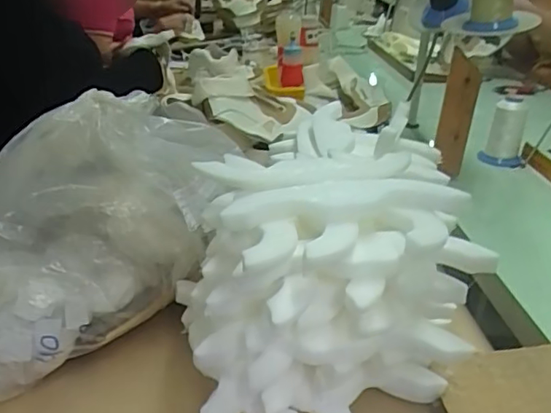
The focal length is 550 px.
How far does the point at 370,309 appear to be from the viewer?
435 mm

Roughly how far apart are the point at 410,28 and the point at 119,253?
56.75 inches

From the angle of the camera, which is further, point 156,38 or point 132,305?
point 156,38

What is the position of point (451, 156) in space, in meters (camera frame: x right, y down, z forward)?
(0.263, -0.075, 0.861)

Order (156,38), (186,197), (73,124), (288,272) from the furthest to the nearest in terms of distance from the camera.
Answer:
1. (156,38)
2. (186,197)
3. (73,124)
4. (288,272)

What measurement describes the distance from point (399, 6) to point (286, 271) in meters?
1.398

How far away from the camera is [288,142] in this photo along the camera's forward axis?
749 mm

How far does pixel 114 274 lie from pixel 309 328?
0.206 m

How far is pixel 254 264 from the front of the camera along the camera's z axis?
1.278 ft

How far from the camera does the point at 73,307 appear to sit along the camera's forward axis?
1.655 ft

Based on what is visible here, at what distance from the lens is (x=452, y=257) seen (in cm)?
45.6

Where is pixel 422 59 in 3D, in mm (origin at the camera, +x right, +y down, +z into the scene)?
(264, -267, 1042)

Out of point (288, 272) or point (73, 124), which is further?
point (73, 124)

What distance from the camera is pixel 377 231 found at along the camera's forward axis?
475 millimetres

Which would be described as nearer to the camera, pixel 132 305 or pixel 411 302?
pixel 411 302

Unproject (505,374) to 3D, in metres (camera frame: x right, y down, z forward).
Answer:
(0.203, 0.149, 0.507)

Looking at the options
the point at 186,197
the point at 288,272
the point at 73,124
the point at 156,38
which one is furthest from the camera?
the point at 156,38

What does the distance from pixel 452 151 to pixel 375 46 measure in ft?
2.432

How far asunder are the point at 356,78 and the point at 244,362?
2.587 ft

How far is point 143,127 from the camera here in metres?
0.513

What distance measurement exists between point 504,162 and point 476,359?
48.7cm

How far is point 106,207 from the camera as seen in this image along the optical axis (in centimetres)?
51.5

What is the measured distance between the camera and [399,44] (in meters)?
1.478
